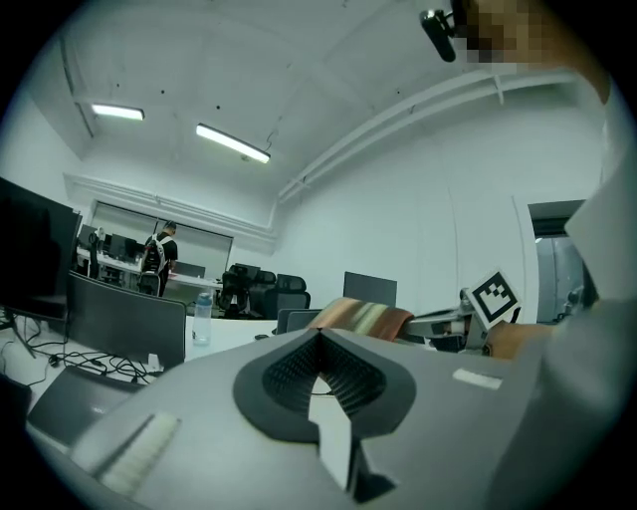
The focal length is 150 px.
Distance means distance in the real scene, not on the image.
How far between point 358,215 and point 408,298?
111.4 centimetres

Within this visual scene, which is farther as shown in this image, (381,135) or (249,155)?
(249,155)

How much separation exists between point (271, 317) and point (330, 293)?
841 millimetres

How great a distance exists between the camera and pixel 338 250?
6.363 ft

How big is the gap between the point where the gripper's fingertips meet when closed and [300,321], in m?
0.575

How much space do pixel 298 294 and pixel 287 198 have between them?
2.417 m

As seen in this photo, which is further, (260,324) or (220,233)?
(220,233)

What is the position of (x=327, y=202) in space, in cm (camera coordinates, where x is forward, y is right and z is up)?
(237.3, 16.6, 85.4)

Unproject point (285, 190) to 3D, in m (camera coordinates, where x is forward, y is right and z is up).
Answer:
(2.936, -0.676, 1.332)

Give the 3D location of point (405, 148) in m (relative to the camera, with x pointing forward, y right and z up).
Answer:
(1.394, 1.029, 1.243)

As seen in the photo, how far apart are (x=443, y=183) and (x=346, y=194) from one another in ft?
4.139

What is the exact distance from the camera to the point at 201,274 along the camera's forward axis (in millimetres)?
2589

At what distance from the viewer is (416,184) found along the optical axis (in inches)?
49.36

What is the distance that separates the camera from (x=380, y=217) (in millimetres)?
1537

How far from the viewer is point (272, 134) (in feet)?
7.038

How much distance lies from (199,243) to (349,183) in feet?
10.694

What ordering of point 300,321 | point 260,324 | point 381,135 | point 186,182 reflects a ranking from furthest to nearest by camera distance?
point 186,182
point 381,135
point 260,324
point 300,321

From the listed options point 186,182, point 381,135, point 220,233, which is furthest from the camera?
point 220,233

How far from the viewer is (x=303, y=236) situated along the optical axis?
274.1 cm

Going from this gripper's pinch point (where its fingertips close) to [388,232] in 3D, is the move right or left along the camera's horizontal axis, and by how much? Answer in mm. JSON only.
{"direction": "right", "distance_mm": 709}

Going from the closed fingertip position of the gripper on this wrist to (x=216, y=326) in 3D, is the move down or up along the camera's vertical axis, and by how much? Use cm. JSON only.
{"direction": "down", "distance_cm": 40.7}

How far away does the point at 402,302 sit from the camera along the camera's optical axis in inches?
46.08

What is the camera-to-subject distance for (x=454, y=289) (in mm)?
862

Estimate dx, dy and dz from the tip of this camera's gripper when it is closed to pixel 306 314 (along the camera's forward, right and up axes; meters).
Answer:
(0.534, -0.060, -0.213)

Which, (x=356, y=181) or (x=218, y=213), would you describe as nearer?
(x=356, y=181)

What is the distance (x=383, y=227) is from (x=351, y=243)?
43.9 cm

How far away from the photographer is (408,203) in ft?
4.268
